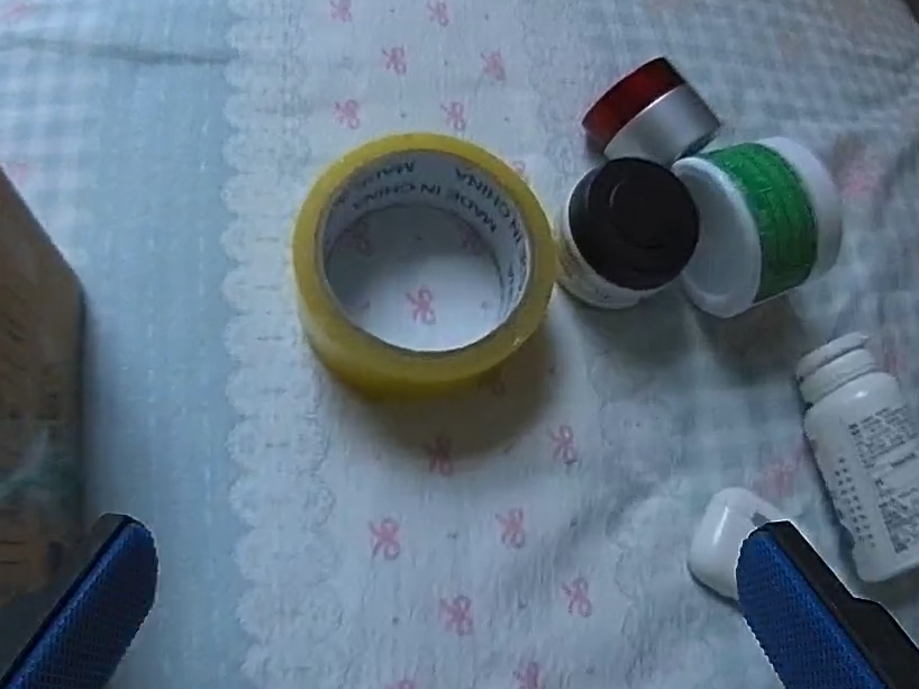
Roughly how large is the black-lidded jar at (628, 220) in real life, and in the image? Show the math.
Physical size ≈ 5.7 cm
Opposite edges: (627, 159), (630, 305)
Size in the image = √((630 − 627)² + (305 − 159)²) = 146 px
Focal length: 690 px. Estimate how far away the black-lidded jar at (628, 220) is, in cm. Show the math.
Depth = focal length × physical size / size in the image = 690 × 5.7 / 146 = 26.9 cm
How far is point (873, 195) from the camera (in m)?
0.33
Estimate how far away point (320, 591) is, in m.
0.23
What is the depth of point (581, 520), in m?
0.26
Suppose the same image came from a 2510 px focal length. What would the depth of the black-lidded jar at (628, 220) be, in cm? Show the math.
Depth = focal length × physical size / size in the image = 2510 × 5.7 / 146 = 98.0 cm
